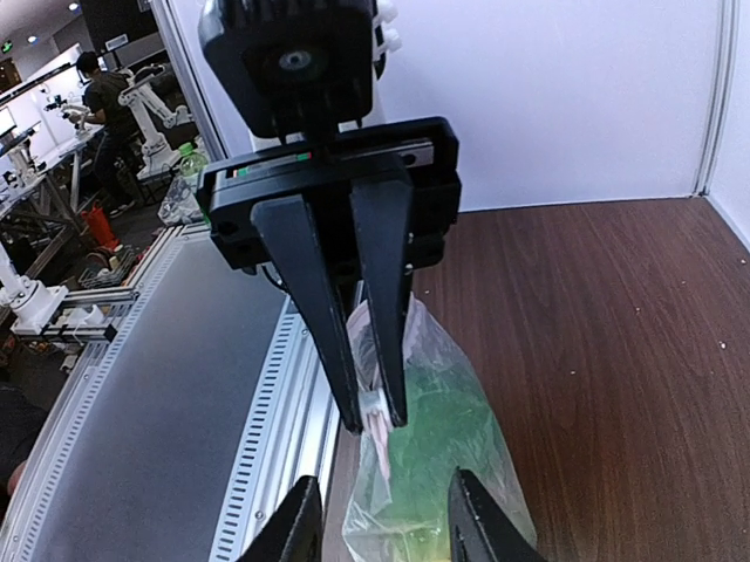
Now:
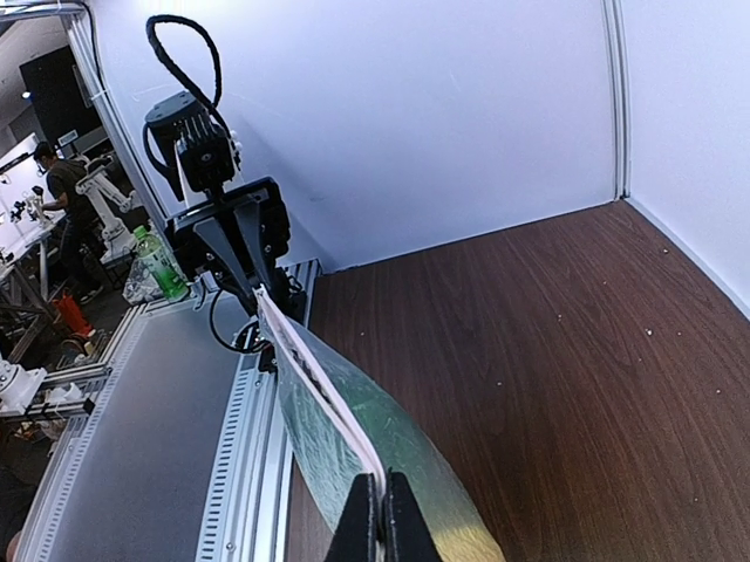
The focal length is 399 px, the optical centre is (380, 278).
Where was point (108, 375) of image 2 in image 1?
[134, 300]
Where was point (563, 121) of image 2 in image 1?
[660, 102]
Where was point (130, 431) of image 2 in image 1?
[154, 366]
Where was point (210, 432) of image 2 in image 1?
[245, 380]
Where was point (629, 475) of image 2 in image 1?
[689, 495]
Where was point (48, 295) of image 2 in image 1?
[78, 206]
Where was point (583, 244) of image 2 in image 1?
[663, 235]
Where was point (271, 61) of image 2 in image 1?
out of view
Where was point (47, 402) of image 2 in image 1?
[65, 323]
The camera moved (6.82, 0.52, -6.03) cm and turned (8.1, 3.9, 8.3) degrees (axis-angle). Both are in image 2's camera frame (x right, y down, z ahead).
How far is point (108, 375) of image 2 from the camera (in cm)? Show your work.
In image 1: (134, 300)
Lens distortion: too large to triangulate
Depth ~ 74.3 cm
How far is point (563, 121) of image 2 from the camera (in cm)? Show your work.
In image 1: (660, 102)
Lens distortion: too large to triangulate
Depth ~ 70.7 cm
